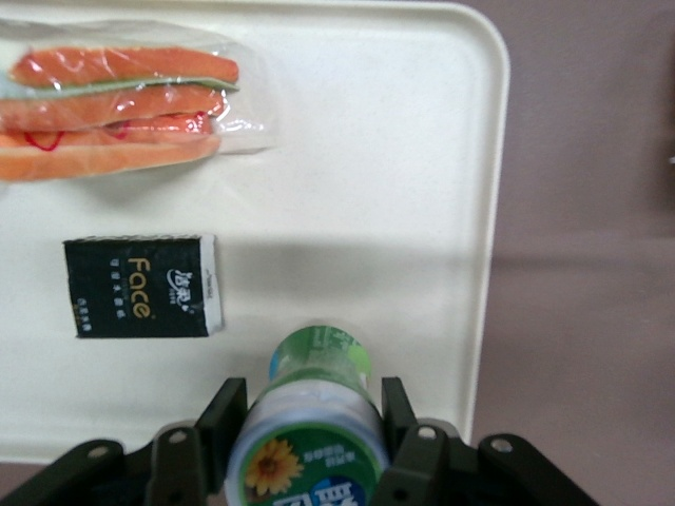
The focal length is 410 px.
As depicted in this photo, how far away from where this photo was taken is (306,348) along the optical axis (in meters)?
0.179

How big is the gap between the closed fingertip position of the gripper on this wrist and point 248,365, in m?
0.101

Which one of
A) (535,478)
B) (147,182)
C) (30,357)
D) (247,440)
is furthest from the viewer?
(30,357)

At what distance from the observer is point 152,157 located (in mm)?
175

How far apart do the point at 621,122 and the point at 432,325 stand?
150 millimetres

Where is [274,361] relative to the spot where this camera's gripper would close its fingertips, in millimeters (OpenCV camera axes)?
(-22, -3, 34)

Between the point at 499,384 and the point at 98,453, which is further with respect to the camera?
the point at 499,384

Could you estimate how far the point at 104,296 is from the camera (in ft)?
0.678

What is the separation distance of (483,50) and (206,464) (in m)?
0.221

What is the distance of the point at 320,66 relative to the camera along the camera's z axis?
0.214 metres

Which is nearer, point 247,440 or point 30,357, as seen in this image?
point 247,440

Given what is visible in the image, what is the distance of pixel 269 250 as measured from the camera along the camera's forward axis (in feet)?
0.759

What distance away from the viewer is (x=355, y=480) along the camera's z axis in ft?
0.419

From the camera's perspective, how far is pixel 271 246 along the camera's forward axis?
0.757 feet

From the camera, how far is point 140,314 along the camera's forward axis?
20.8 cm

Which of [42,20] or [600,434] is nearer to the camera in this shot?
[42,20]

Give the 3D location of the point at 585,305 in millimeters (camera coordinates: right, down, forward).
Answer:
(141, 30, 234)

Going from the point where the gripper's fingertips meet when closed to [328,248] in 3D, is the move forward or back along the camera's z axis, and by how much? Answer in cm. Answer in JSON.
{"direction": "forward", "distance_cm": 7.5}

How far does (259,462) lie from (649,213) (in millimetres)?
236

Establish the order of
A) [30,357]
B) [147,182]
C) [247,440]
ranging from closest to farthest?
[247,440] < [147,182] < [30,357]

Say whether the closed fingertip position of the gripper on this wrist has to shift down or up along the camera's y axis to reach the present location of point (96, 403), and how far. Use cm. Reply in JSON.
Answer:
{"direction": "down", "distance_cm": 4.0}

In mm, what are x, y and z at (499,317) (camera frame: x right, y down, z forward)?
(92, 37, 236)

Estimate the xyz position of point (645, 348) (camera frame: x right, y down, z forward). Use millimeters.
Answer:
(179, 56, 237)

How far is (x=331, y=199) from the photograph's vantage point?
0.740 feet

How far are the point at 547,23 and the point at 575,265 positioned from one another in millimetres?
131

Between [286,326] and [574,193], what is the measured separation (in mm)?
179

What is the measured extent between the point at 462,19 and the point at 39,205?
9.97 inches
